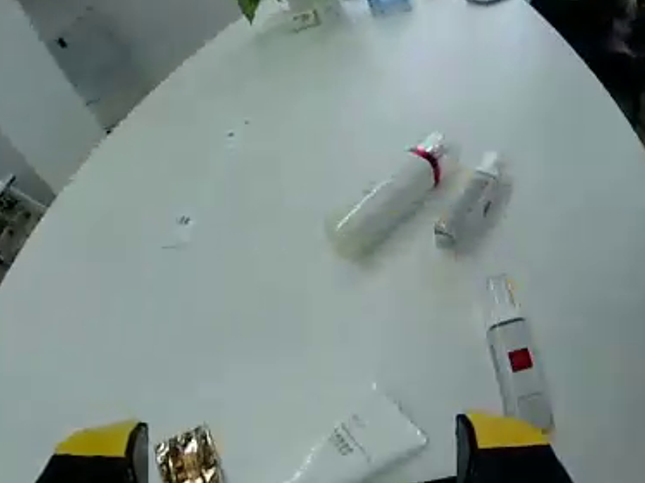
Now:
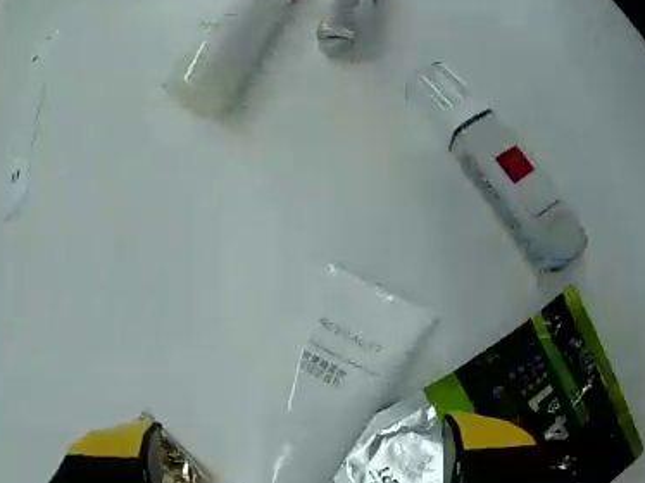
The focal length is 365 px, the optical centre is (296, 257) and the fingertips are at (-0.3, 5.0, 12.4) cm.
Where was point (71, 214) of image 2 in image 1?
[218, 274]
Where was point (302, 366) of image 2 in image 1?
[328, 437]
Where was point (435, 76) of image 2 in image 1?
[499, 284]
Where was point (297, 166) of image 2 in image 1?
[387, 313]
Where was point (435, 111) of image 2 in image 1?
[490, 308]
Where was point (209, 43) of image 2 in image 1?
[361, 209]
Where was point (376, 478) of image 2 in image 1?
out of view
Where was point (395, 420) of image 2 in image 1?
out of view
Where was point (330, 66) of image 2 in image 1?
[438, 251]
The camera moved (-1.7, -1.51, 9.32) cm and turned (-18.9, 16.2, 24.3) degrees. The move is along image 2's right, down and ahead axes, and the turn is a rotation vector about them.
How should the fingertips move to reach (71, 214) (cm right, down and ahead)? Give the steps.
Same point in image 1: (218, 274)
Lens distortion: too large to triangulate
Depth by eye ≈ 25.7 cm
Right of the camera ≈ -18.4 cm
Down from the camera ≈ -3.5 cm
Offset = (right, down, depth) − fingertips = (-18.4, -3.5, 25.7) − (-0.3, 5.0, 12.4) = (-18.1, -8.5, 13.3) cm
Between the fingers? no
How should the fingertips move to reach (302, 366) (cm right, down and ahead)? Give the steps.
Same point in image 1: (328, 437)
Lens distortion: too large to triangulate
Depth by eye ≈ 18.6 cm
Right of the camera = (x − centre x) × depth / focal length = (302 − 296) × 18.6 / 365 = 0.3 cm
Down from the camera = (y − centre y) × depth / focal length = (366 − 257) × 18.6 / 365 = 5.6 cm
Offset = (right, down, depth) − fingertips = (0.3, 5.6, 18.6) − (-0.3, 5.0, 12.4) = (0.6, 0.6, 6.2) cm
Between the fingers? no
